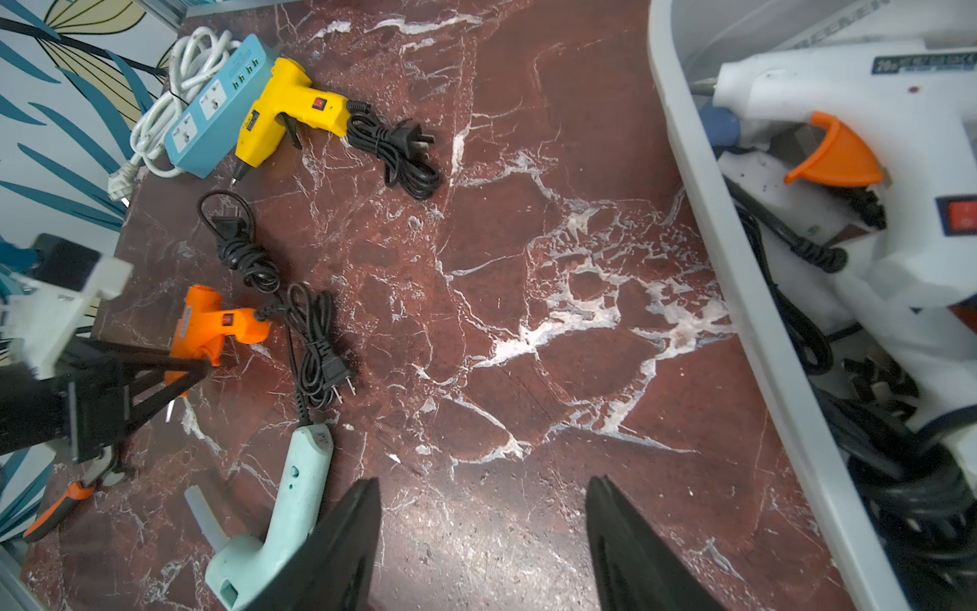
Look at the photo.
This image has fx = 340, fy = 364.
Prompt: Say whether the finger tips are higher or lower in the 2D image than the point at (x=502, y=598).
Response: Higher.

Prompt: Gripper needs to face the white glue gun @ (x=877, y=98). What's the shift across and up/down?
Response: Right by 16.2cm; up by 9.4cm.

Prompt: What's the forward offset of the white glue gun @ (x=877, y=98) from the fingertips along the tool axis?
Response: Approximately 10.0cm.

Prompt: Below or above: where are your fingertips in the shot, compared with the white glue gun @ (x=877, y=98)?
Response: Below.

